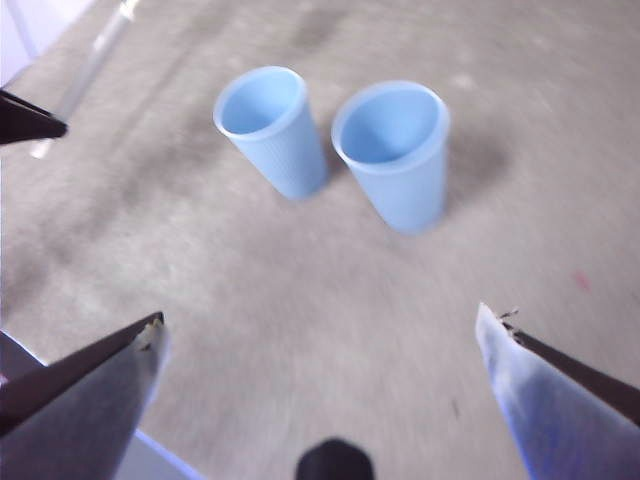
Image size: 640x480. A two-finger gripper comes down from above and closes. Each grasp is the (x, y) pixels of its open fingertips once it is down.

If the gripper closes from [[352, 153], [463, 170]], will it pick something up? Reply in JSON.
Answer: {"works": false, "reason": "finger_hits_object"}

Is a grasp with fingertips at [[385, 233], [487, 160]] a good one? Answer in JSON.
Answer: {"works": false, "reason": "slips"}

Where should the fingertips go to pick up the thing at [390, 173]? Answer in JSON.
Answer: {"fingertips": [[355, 193], [453, 129]]}

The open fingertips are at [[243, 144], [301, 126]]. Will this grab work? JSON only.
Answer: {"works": false, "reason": "too_narrow"}

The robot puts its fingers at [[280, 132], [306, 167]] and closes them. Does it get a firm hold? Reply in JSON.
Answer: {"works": true}

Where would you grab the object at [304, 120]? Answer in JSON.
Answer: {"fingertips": [[228, 147], [314, 97]]}

